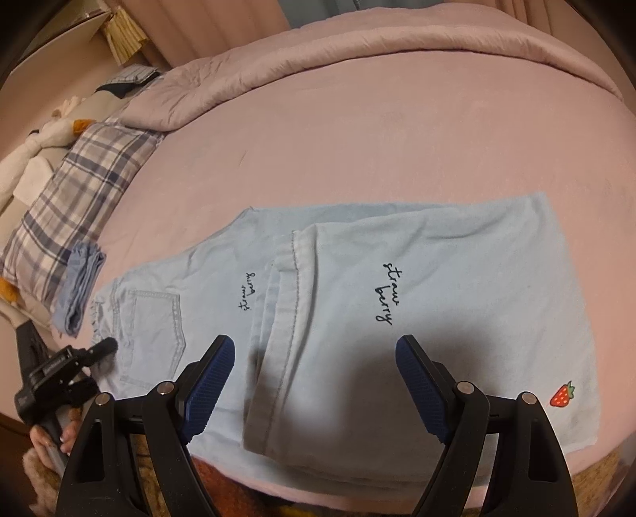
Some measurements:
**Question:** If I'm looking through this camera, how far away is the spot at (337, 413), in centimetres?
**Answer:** The camera is 12.0 cm from the spot at (337, 413).

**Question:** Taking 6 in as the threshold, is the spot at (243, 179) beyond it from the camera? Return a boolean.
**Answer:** True

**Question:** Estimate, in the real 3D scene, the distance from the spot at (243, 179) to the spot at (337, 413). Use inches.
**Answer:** That's roughly 10.6 in.

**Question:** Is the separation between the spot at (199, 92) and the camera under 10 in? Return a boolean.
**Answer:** False

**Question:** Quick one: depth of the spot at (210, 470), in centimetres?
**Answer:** 12.2 cm from the camera.

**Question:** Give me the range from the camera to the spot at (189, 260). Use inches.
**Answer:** About 8.8 in from the camera.

